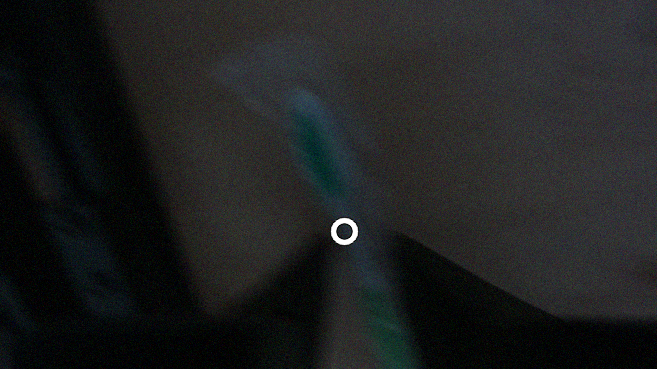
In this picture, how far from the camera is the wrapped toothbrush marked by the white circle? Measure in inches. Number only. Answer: 3.9
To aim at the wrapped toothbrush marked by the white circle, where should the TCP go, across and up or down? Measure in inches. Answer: 0.2 to the left and 0.4 up
